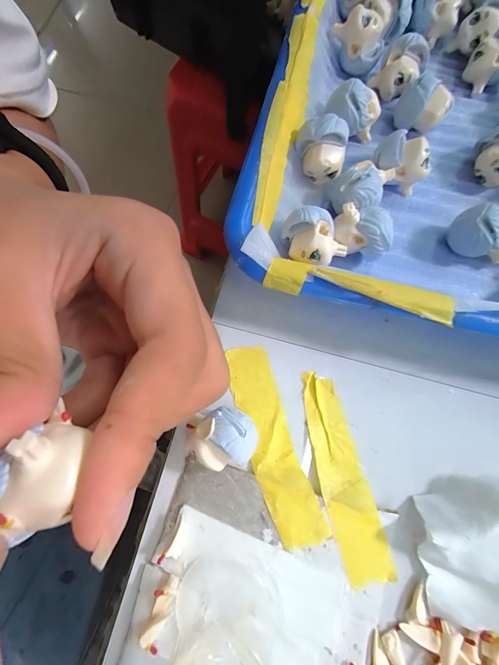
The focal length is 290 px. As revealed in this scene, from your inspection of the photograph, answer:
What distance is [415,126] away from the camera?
156 mm

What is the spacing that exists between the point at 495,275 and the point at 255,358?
129 millimetres

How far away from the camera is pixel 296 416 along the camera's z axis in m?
0.133

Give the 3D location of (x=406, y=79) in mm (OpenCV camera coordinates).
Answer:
(84, -136, 157)

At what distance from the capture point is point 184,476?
0.409 feet

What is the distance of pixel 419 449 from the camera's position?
133 millimetres

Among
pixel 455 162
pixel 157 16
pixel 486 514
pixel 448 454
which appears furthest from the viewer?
pixel 157 16

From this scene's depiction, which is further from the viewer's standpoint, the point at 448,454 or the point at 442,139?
the point at 442,139

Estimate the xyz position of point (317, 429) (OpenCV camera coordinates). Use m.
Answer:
(0.030, 0.043, 0.131)

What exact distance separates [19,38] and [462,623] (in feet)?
1.193

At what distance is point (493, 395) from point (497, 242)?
0.070 meters

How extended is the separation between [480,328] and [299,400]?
0.257 feet

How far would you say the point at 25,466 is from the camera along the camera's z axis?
5.5cm

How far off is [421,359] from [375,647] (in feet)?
0.377

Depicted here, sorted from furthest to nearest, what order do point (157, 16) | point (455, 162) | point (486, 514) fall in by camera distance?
point (157, 16) → point (455, 162) → point (486, 514)

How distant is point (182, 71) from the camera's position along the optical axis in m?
0.524

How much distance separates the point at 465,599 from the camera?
0.112 m

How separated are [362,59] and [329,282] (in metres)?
0.147

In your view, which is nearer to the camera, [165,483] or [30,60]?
[165,483]

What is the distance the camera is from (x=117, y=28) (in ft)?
4.582

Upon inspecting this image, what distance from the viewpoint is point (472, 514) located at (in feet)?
0.363

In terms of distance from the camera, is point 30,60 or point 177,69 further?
point 177,69

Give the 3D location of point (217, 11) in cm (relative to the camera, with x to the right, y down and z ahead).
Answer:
(-5.3, -54.1, 49.1)
